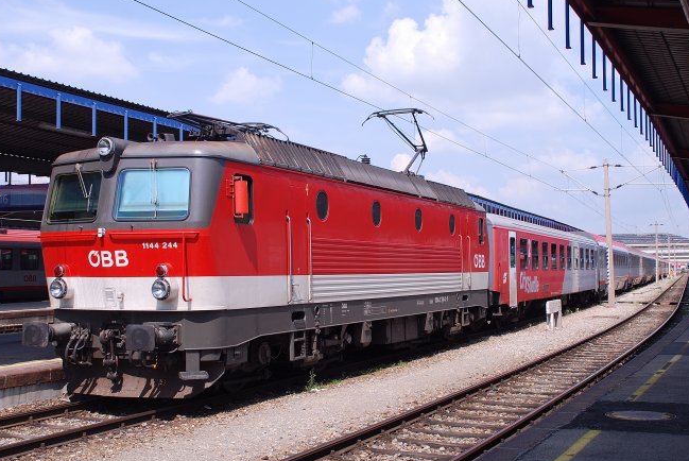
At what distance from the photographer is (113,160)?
9978 millimetres

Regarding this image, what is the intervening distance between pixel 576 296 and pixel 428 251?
1893cm

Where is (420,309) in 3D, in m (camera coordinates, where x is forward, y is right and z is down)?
(15.32, 1.58, 1.64)

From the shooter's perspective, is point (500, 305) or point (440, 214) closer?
point (440, 214)

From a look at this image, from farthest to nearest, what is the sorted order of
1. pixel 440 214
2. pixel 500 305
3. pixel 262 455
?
pixel 500 305
pixel 440 214
pixel 262 455

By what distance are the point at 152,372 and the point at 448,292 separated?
8.73 meters

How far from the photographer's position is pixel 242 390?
11.4 metres

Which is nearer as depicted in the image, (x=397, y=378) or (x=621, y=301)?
(x=397, y=378)

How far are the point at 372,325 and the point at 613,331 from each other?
1049 cm

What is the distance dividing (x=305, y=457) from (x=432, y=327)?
8.91 meters

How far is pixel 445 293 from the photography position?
659 inches

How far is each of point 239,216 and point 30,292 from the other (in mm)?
28387

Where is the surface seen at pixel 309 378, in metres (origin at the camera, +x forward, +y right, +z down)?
(12.40, -0.59, 2.48)

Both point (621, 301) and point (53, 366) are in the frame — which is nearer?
point (53, 366)

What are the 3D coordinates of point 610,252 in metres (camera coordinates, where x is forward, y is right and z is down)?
(34.52, 12.43, 1.02)

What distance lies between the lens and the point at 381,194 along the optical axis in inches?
547

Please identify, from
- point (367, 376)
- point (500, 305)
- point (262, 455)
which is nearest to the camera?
point (262, 455)

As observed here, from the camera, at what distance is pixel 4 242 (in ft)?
109

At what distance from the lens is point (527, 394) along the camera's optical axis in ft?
38.0

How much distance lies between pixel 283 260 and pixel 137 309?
2324 millimetres

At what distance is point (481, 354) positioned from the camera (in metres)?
16.8

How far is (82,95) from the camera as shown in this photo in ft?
51.4

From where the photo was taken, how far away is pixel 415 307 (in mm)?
15108
